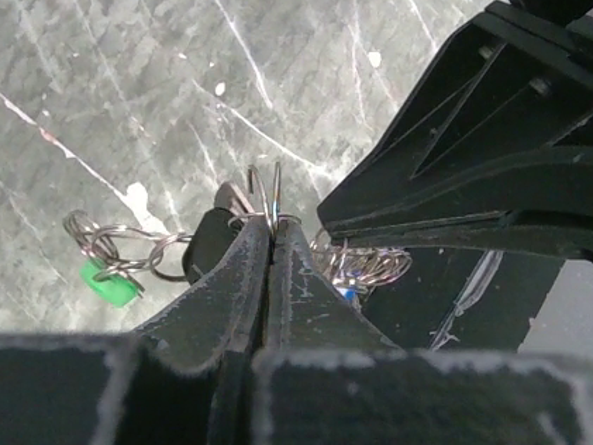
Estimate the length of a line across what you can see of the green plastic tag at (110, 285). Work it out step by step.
Real size: about 3.1 cm
Endpoints: (82, 267), (131, 299)
Size in pixels = sqrt((131 - 82)^2 + (299 - 267)^2) = 59 px
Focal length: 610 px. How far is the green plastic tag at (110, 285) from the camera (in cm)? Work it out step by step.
Depth = focal length * real size / size in pixels = 610 * 3.1 / 59 = 32.1 cm
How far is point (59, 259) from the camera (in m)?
0.314
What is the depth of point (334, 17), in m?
0.394
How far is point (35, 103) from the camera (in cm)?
32.3
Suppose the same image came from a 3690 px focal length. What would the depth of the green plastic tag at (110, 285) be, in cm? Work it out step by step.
Depth = focal length * real size / size in pixels = 3690 * 3.1 / 59 = 193.9 cm
